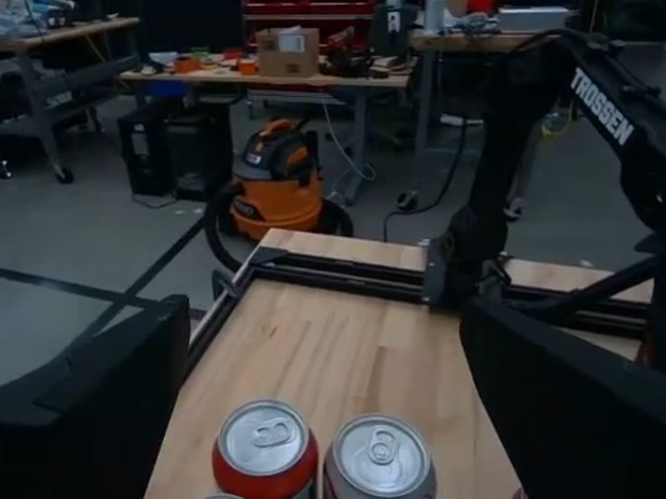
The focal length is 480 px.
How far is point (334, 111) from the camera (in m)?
3.934
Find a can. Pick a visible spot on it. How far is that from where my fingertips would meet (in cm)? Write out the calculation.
Where the fingertips would meet: pixel (331, 321), depth ≈ 11.0 cm
Can: pixel (377, 464), depth ≈ 26.2 cm
Ahead = object depth - fingertip depth = 26.2 - 11.0 = 15.2 cm
Right of the fingertips ≈ 4.0 cm
Down from the fingertips ≈ 10.6 cm
Straight-line distance = sqrt(ahead^2 + right^2 + down^2) = sqrt(15.2^2 + 4.0^2 + 10.6^2) = 19.0 cm
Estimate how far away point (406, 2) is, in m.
2.563
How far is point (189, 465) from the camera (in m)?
0.556
